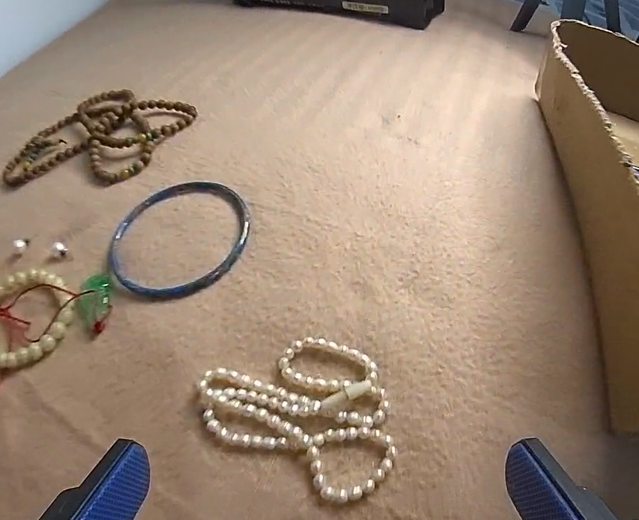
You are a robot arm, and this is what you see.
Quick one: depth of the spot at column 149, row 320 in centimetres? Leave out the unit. 16.7
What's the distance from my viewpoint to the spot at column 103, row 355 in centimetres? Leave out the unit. 15.9
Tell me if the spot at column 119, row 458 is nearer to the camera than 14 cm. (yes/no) Yes
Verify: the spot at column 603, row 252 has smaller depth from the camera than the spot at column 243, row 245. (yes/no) Yes
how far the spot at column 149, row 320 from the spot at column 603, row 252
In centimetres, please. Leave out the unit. 18.7
